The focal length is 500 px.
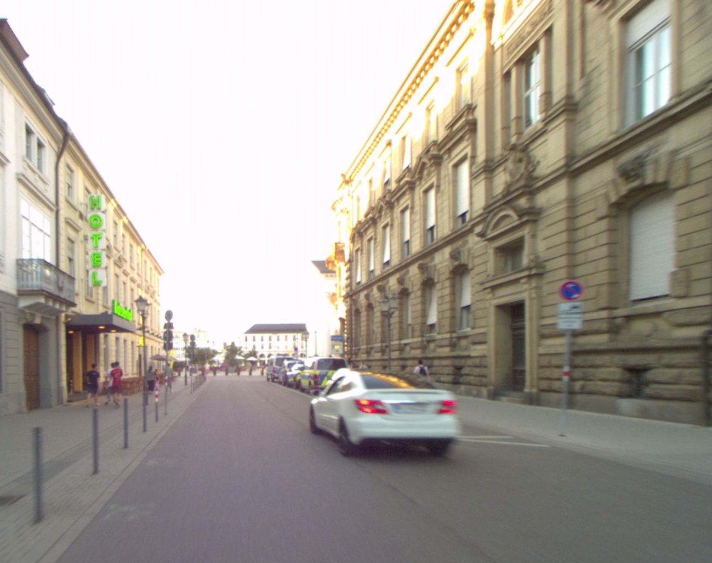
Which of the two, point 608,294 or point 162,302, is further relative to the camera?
point 162,302

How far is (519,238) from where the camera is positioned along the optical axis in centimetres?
2001

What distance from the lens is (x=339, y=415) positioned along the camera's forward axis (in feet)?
27.1

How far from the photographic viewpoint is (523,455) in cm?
953

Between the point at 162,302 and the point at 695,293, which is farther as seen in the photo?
the point at 162,302

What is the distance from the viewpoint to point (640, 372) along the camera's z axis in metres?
15.5

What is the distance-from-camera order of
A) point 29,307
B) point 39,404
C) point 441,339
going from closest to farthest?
point 29,307 < point 39,404 < point 441,339

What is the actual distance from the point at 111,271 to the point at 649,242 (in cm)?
2404

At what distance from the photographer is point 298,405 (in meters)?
19.3

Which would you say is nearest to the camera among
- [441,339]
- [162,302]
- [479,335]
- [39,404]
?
[39,404]

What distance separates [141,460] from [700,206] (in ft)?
44.0

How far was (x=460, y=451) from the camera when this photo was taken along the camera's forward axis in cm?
662

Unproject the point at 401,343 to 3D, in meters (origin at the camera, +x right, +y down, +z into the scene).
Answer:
(2.38, 3.89, 32.23)

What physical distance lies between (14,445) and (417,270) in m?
24.1

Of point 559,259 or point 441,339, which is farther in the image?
point 441,339

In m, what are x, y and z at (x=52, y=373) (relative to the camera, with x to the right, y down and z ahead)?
(-11.65, 3.33, 16.76)

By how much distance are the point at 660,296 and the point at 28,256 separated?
18630 mm

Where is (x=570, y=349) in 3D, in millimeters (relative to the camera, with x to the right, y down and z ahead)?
(6132, 2219, 17168)

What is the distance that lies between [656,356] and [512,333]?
6778 mm

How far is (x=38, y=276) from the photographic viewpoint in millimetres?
14328

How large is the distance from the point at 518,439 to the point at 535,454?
6.61 feet

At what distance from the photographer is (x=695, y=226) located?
1413 cm

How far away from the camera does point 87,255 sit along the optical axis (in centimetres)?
2257
